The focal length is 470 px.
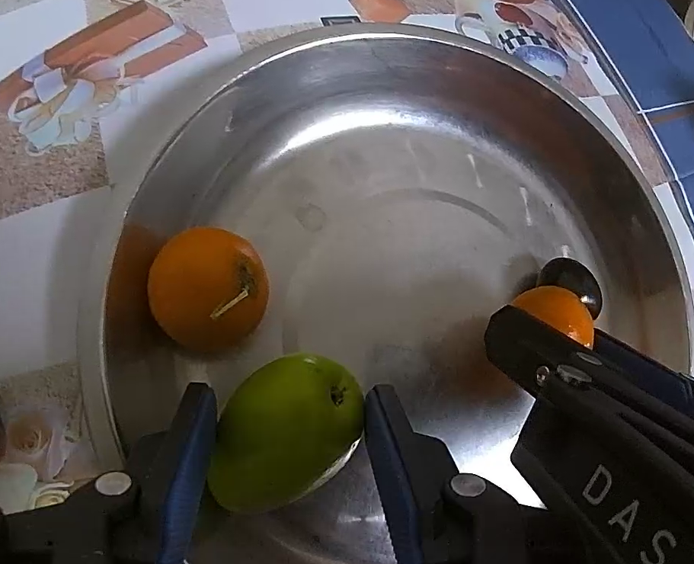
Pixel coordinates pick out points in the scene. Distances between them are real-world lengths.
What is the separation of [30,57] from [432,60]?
0.179 m

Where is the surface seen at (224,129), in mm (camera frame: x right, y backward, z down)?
(-41, -148, -52)

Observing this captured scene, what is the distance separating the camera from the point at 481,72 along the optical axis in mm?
179

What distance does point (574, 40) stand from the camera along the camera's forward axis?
0.243 meters

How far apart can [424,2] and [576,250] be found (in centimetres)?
14.9

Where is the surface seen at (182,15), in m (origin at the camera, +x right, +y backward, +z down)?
(-0.073, -0.181, -0.124)

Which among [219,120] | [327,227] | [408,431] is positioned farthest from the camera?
[327,227]

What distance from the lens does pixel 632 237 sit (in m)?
0.183

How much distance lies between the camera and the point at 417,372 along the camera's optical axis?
0.164 m

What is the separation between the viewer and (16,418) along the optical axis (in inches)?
4.97

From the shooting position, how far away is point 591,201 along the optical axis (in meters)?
0.191

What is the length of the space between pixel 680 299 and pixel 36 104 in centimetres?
28.9

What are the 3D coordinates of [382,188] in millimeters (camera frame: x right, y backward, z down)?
(14, -179, -36)

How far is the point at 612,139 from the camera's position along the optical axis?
0.179 m

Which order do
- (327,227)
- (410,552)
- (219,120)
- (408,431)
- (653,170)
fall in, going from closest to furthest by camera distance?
(410,552) → (408,431) → (219,120) → (327,227) → (653,170)

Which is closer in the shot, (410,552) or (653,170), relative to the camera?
(410,552)

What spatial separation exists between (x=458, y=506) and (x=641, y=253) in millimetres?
164

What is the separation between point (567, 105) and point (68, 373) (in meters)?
0.224

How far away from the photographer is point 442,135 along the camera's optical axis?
19.1 cm

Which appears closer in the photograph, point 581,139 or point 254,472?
point 254,472

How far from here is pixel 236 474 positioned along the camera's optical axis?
0.349 feet

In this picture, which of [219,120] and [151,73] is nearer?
[219,120]
